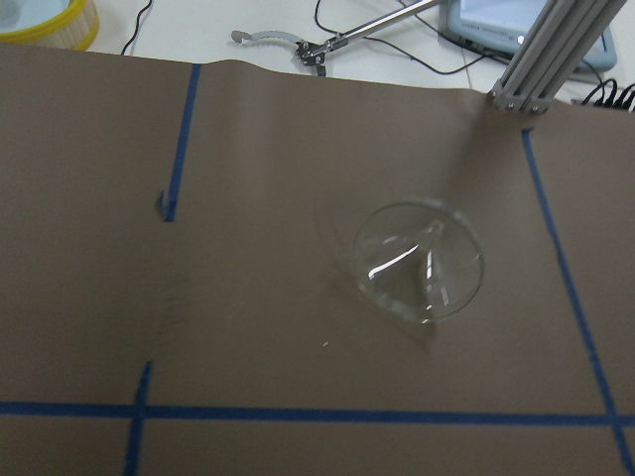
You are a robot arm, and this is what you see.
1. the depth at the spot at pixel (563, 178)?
Roughly 52.0 centimetres.
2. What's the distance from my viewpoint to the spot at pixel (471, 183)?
Somewhere near 50.2 centimetres.
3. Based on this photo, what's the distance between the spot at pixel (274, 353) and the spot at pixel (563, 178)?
Approximately 37.9 centimetres.
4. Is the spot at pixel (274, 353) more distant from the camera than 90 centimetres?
no
